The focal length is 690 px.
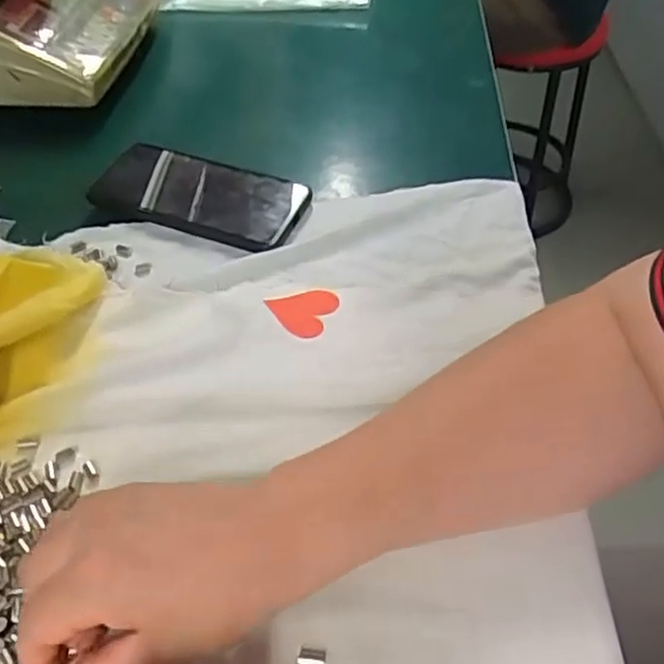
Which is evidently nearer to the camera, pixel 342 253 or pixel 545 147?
pixel 342 253

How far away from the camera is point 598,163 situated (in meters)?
1.64

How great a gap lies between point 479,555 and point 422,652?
52 millimetres

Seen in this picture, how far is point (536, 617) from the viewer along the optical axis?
309mm

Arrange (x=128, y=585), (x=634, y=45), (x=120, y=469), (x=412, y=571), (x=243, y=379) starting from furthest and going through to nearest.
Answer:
(x=634, y=45), (x=243, y=379), (x=120, y=469), (x=412, y=571), (x=128, y=585)

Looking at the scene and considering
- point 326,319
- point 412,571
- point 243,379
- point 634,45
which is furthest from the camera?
point 634,45

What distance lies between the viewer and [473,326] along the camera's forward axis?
1.422ft

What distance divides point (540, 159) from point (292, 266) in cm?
135.8

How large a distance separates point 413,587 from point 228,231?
0.28 metres

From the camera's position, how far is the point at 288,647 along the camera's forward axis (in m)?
0.30

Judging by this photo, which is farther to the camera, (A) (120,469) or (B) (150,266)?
(B) (150,266)

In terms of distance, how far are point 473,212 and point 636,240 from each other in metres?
1.41

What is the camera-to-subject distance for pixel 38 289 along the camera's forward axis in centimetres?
42.1

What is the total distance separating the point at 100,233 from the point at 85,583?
0.31 m

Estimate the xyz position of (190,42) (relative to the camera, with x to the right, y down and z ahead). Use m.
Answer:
(-0.171, -0.349, 0.817)

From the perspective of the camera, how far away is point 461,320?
0.43 metres

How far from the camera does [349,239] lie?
491 mm

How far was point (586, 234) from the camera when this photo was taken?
67.84 inches

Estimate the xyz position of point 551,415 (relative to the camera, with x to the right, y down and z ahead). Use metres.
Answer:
(0.099, 0.038, 0.326)

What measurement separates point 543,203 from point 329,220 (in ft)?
4.40

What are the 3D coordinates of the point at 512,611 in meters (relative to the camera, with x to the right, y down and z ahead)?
(0.077, 0.122, 0.312)

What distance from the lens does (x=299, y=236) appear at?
49.0 cm

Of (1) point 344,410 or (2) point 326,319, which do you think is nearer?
(1) point 344,410
